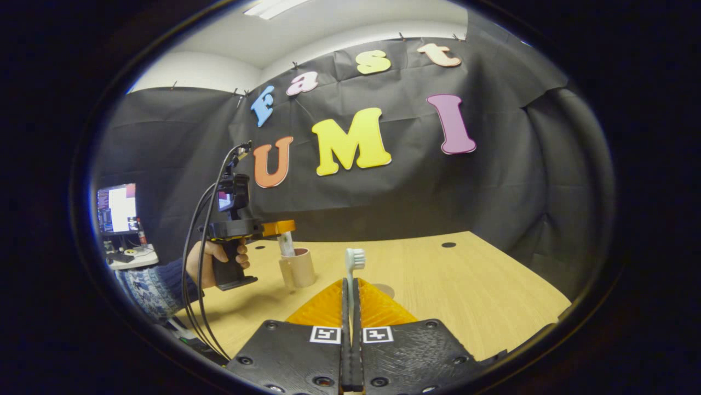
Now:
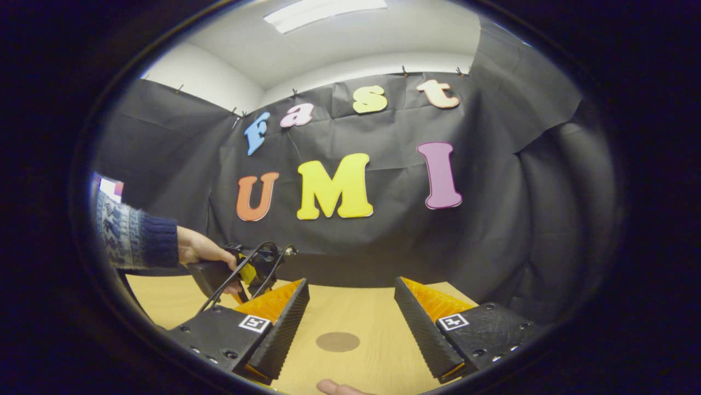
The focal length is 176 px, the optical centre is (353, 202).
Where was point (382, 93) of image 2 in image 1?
[384, 56]
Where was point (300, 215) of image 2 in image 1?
[319, 171]
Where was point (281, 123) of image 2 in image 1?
[287, 92]
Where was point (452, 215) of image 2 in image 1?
[468, 161]
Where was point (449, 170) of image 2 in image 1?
[460, 119]
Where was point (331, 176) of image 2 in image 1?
[345, 131]
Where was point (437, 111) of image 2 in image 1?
[441, 69]
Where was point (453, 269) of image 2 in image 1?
[474, 217]
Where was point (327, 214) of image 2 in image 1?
[347, 166]
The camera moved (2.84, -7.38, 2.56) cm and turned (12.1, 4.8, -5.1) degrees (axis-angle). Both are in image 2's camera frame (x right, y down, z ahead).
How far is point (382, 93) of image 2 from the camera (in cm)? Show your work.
Same point in image 1: (384, 56)
Lens distortion: too large to triangulate
Depth by eye ~ 81.6 cm
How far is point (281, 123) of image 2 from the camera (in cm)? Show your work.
Same point in image 1: (287, 92)
Lens distortion: too large to triangulate
Depth by eye ~ 100.5 cm
